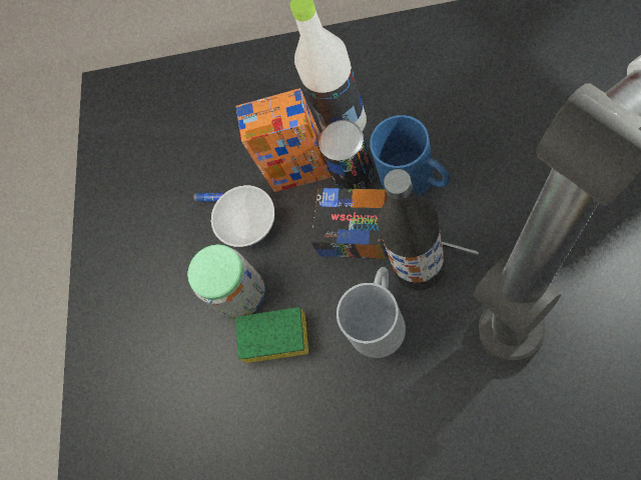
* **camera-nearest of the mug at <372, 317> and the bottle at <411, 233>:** bottle
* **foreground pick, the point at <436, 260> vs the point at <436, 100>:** point at <436, 260>
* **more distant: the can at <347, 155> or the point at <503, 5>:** point at <503, 5>
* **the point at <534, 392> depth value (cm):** 97.7
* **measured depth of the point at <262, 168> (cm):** 109.0
